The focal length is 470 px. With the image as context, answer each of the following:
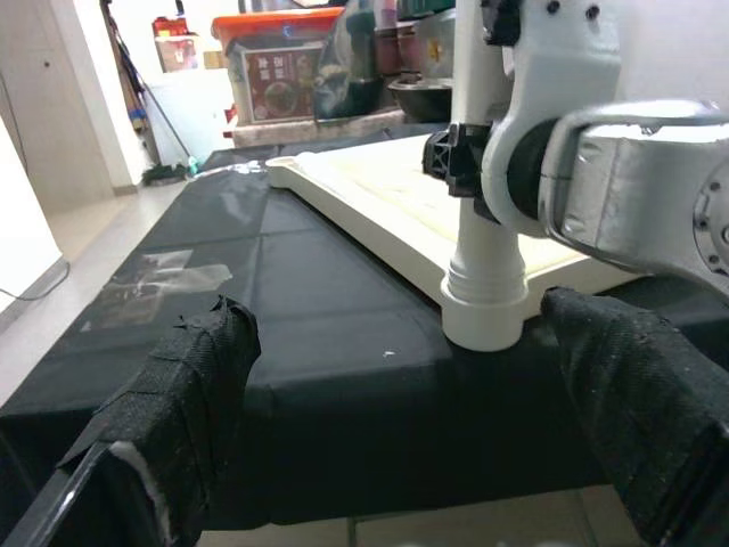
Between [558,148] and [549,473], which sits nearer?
[558,148]

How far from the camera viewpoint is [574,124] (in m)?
0.177

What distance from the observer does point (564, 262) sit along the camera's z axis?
302 millimetres

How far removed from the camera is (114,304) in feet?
1.338

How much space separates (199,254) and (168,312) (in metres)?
0.126

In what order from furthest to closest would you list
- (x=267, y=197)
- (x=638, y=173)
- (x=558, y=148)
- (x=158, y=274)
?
1. (x=267, y=197)
2. (x=158, y=274)
3. (x=558, y=148)
4. (x=638, y=173)

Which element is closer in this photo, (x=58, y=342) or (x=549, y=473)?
(x=549, y=473)

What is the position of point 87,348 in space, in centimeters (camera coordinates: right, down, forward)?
(-20.8, 5.6, 34.6)

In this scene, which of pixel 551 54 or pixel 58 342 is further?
pixel 58 342

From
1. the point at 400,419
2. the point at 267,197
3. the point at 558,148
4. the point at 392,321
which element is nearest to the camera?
the point at 558,148

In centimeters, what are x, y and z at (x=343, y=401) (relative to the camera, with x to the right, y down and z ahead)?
(-1.4, 8.0, 28.8)

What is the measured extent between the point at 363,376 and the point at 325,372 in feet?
0.083

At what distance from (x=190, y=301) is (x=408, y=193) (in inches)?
10.95

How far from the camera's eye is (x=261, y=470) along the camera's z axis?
29.5cm

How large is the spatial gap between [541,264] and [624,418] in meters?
0.237

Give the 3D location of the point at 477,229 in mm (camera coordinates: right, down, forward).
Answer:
(65, -25, 268)

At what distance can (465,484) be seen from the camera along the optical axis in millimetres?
303

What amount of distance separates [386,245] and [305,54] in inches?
43.72

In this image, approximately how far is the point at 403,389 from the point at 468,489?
0.085 m

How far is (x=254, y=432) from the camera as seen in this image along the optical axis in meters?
0.289

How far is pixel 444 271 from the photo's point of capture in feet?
1.136

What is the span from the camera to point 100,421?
0.208 ft

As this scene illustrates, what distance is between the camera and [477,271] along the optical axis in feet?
0.914
